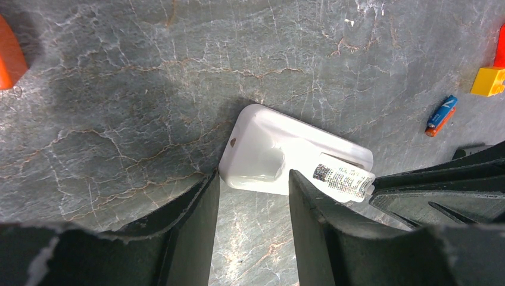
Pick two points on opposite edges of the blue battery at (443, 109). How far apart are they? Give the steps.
True size ≈ 4.5 cm
Edge pixels: (429, 127), (455, 97)
Size in pixels = √((455 − 429)² + (127 − 97)²) = 40 px
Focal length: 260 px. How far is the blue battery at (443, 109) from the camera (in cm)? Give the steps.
Depth = focal length × true size ÷ size in pixels = 260 × 4.5 ÷ 40 = 29.2 cm
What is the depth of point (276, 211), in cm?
19.7
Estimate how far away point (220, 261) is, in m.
0.183
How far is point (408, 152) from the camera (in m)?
0.288
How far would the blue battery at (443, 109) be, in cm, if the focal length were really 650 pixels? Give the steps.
Depth = focal length × true size ÷ size in pixels = 650 × 4.5 ÷ 40 = 73.1 cm
